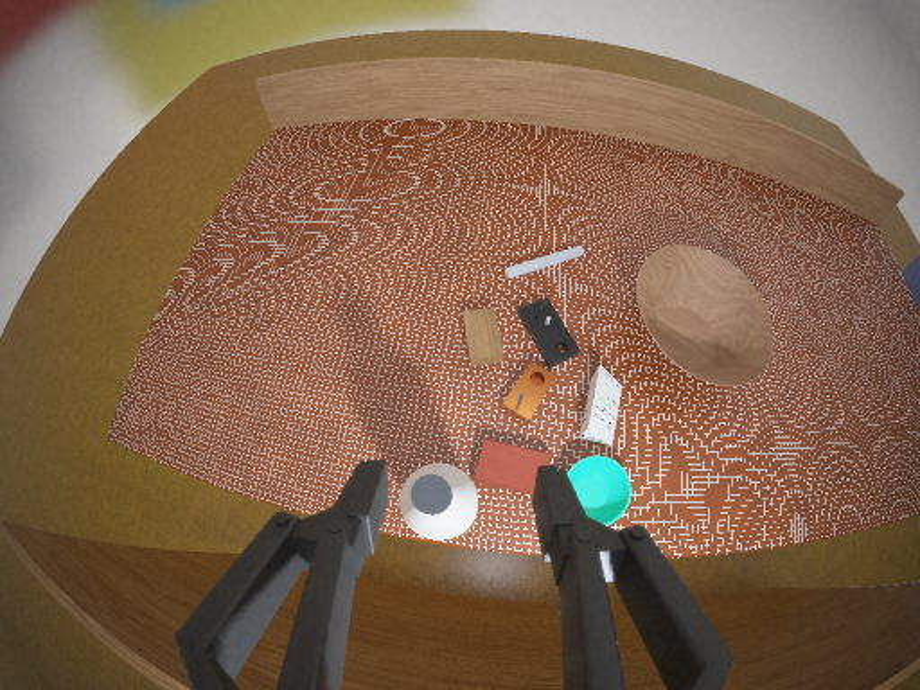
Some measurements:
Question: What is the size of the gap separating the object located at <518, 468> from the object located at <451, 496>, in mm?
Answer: 13 mm.

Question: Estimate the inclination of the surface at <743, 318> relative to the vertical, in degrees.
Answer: 37 degrees.

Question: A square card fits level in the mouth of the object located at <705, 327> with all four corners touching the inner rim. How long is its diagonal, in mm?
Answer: 234 mm.

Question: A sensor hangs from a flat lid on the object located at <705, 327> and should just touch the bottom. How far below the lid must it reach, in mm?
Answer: 83 mm.

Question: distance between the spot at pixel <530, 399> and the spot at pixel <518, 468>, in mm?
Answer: 92 mm.

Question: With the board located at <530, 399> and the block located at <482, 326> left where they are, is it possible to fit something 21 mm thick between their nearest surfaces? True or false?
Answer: True.

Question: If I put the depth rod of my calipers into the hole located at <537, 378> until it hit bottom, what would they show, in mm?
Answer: 16 mm.

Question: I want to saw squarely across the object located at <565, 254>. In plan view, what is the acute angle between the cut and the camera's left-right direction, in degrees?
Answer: 73 degrees.

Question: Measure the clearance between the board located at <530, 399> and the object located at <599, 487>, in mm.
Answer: 81 mm.

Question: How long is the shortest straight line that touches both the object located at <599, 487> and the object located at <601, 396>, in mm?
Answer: 28 mm.

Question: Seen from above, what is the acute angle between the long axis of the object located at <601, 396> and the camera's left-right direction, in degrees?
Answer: 72 degrees.

